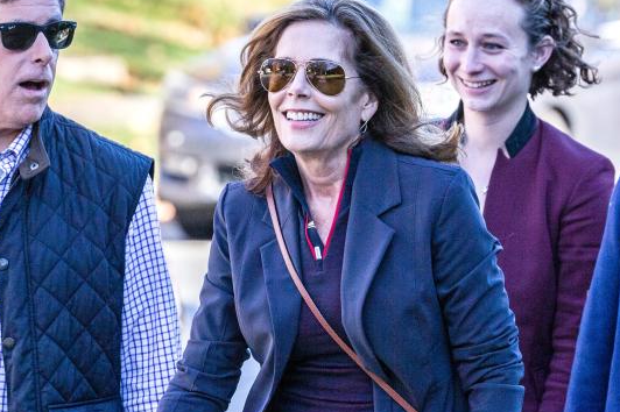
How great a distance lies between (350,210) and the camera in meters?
6.63

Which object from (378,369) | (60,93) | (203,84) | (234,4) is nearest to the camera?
(378,369)

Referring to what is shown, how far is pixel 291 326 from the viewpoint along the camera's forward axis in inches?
255

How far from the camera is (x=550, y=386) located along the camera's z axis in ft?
26.6

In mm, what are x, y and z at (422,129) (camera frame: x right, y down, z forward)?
(240, -163, 6957)

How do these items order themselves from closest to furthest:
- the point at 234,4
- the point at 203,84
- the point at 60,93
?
the point at 203,84 → the point at 60,93 → the point at 234,4

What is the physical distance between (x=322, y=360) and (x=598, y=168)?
78.4 inches

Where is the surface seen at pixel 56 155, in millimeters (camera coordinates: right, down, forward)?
(-563, -113, 7264)

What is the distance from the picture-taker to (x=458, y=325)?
254 inches

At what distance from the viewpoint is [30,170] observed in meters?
7.10

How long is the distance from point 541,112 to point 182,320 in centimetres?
853

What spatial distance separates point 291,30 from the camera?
681 centimetres

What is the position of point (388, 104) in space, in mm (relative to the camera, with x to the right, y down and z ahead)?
(166, -215, 6895)

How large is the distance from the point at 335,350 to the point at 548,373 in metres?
1.75

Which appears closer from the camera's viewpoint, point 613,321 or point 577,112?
point 613,321

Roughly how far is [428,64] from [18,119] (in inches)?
421

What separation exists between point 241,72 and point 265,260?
60 centimetres

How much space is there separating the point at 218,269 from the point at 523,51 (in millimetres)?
1805

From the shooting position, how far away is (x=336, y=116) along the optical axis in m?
6.70

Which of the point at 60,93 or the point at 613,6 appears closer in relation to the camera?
the point at 613,6

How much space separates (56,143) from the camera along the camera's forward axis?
7.31 m

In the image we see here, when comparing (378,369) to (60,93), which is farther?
(60,93)

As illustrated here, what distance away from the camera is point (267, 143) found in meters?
7.15
